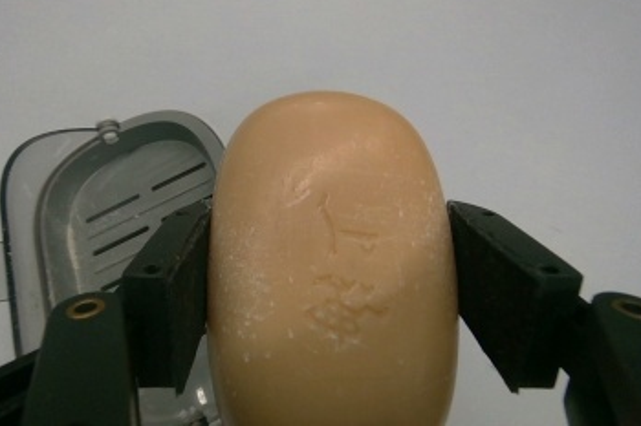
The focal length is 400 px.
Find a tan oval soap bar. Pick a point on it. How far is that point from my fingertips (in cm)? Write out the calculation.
Where the fingertips would meet: at (321, 233), depth ≈ 11.4 cm
Tan oval soap bar: at (334, 297), depth ≈ 7.5 cm
Ahead = object depth - fingertip depth = 7.5 - 11.4 = -3.9 cm
Right of the fingertips ≈ -0.1 cm
Down from the fingertips ≈ 1.0 cm
Distance = sqrt(ahead^2 + right^2 + down^2) = sqrt((-3.9)^2 + (-0.1)^2 + 1.0^2) = 4.0 cm
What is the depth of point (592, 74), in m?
0.276
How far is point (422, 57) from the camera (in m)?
0.273
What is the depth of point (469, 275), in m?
0.086
